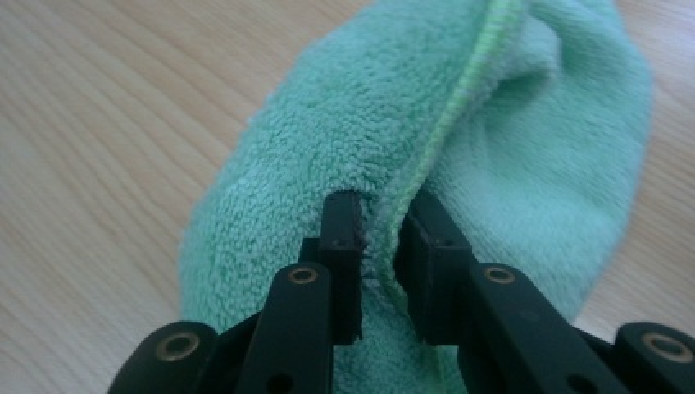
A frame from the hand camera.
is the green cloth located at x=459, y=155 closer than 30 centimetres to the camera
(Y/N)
Y
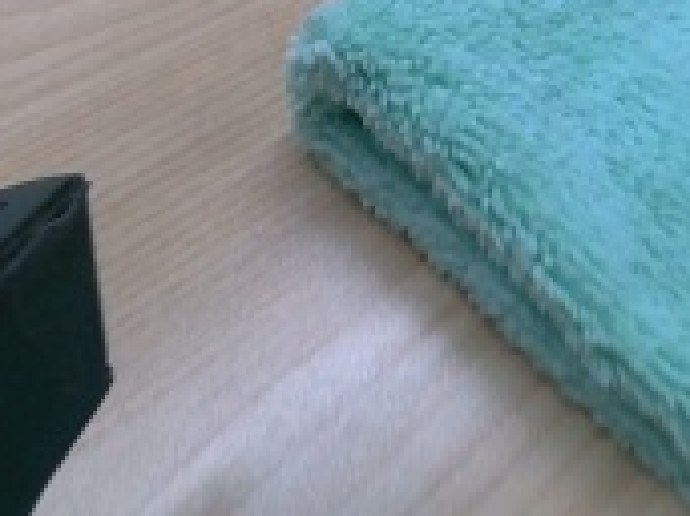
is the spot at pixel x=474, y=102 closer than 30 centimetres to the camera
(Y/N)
Y
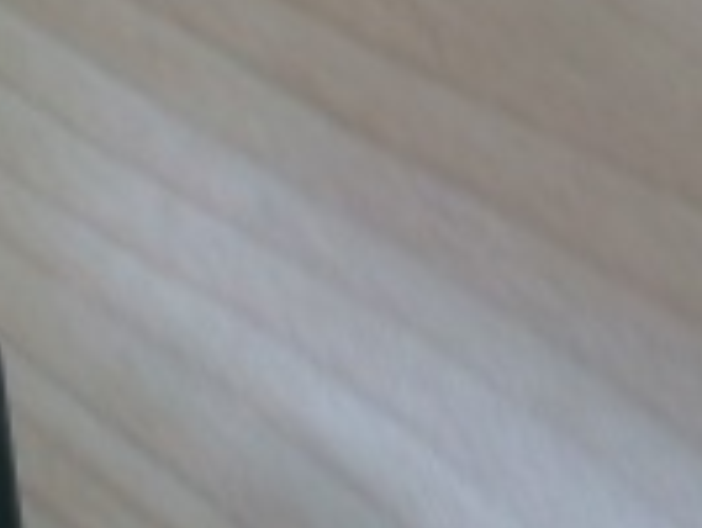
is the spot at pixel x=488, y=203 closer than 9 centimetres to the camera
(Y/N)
N
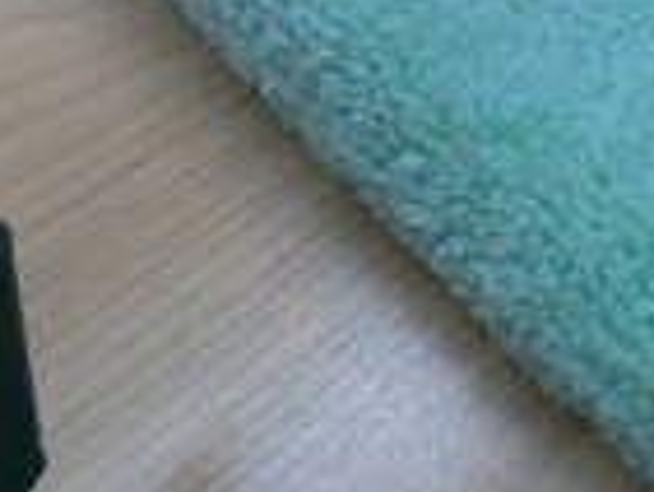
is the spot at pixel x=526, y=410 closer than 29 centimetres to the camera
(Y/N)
Y
